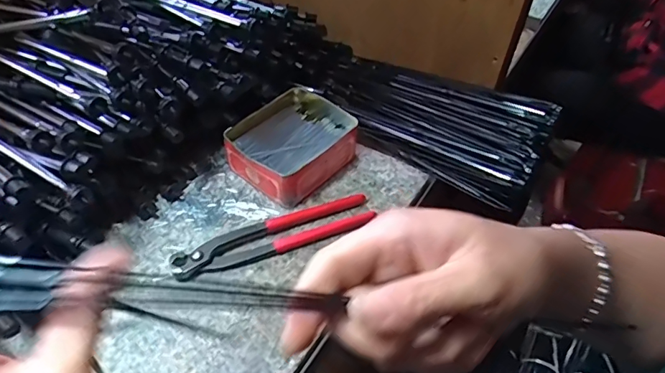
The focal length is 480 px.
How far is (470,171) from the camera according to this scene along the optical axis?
52.4 cm

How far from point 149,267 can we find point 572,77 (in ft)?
3.067

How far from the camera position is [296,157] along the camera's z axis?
0.498 meters

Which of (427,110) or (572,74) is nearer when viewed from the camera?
(427,110)

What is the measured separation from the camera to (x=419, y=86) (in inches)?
24.70

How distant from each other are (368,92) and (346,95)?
0.031 meters

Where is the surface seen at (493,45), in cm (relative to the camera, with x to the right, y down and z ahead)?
(19.6, -17.3, 58.8)

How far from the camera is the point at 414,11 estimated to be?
623 mm

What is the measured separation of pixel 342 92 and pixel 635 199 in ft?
2.816

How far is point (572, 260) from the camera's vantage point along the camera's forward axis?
0.248 metres

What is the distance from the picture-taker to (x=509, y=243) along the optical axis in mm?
209

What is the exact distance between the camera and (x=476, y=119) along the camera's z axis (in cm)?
56.5

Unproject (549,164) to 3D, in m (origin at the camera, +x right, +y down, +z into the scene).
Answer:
(0.747, -0.076, 1.658)

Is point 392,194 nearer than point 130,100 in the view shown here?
No

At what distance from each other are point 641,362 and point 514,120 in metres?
0.306

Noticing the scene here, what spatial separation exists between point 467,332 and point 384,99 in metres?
0.454

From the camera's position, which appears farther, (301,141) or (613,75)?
(613,75)

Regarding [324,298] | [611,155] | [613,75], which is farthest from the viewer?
[611,155]

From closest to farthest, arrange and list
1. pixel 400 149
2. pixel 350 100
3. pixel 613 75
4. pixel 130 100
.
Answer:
1. pixel 130 100
2. pixel 400 149
3. pixel 350 100
4. pixel 613 75

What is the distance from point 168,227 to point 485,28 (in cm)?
42.7

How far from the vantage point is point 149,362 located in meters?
0.383

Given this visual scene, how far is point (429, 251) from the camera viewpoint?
0.676 feet

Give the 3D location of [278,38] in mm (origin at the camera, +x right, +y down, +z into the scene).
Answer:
(-64, -175, 569)
